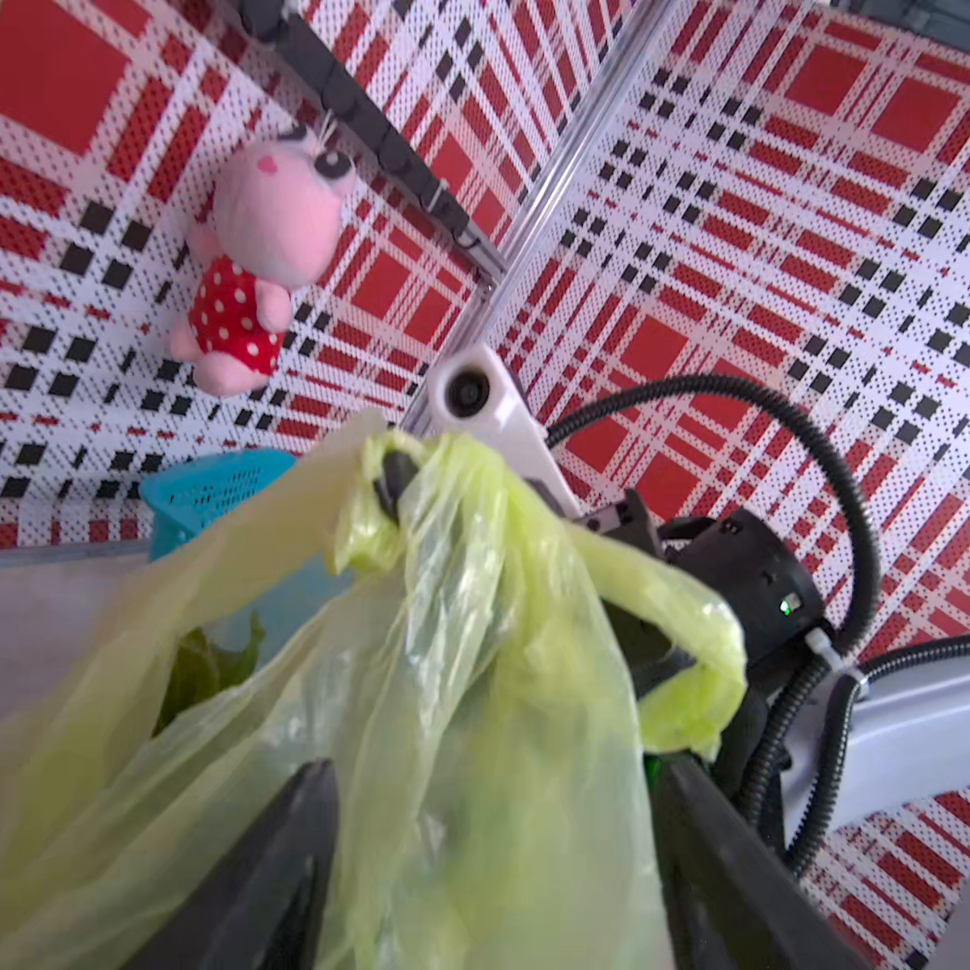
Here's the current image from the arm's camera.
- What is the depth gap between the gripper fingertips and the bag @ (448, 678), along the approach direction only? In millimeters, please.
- Close to 21 mm.
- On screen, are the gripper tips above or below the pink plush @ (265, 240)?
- In the image, the gripper tips are below the pink plush @ (265, 240).
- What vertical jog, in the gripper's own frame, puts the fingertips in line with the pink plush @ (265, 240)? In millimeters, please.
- The gripper should go 54 mm up.
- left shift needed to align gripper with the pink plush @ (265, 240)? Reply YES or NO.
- YES.
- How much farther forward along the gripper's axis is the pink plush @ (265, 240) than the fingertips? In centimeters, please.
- That'd be 37.0 cm.
